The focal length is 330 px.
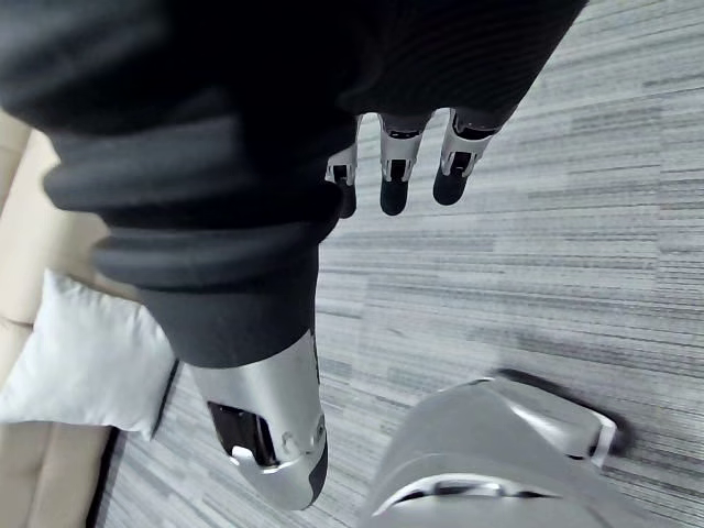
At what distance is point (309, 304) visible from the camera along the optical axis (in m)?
0.069

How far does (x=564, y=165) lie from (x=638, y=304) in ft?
0.818

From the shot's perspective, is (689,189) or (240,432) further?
(689,189)

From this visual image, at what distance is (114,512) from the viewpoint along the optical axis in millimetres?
1066

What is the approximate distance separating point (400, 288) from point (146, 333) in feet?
2.564

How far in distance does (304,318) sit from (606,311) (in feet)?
1.908

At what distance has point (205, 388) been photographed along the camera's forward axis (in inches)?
2.70

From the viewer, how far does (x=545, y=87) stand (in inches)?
24.31

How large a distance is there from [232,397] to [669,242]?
634mm

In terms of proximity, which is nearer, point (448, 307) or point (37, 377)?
point (448, 307)

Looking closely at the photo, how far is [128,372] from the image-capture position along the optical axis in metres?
0.973

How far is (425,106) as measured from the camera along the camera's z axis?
0.082 metres

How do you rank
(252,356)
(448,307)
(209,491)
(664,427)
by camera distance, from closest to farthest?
(252,356) → (664,427) → (448,307) → (209,491)

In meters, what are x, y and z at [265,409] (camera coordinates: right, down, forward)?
(-0.015, 0.026, 0.066)

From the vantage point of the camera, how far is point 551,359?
0.518 m

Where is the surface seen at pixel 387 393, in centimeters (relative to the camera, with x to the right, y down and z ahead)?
(8.6, 22.6, 65.4)

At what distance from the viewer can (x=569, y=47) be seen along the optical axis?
61.0cm
